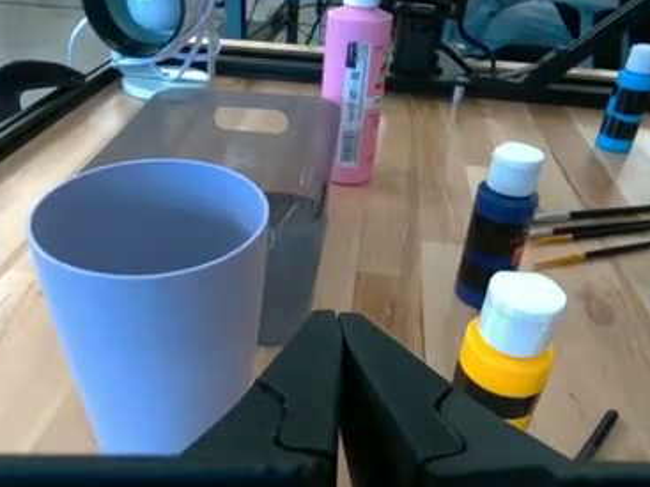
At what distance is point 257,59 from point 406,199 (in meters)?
0.375

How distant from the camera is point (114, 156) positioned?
33.6 cm

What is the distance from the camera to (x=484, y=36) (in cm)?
209.2

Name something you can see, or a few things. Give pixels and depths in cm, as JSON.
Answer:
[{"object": "purple cup", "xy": [151, 309], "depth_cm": 16.0}]

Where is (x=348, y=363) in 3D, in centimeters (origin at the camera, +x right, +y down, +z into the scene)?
(0.3, 1.8, 8.6)

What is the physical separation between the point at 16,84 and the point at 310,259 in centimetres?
46.6

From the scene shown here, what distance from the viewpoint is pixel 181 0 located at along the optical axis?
0.561 meters

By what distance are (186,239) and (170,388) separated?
0.213ft

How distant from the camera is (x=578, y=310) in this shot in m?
0.368

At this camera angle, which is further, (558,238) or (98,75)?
(98,75)

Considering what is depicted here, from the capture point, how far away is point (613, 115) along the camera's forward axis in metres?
0.588

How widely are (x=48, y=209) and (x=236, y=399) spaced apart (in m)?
0.092

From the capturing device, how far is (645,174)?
1.828 ft

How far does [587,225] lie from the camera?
457 mm

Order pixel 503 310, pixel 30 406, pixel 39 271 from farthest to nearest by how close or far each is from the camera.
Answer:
pixel 30 406 → pixel 503 310 → pixel 39 271

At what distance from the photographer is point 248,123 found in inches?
17.71

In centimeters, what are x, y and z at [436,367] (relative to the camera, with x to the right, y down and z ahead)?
(6.0, 6.8, 31.6)

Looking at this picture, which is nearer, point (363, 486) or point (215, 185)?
point (363, 486)
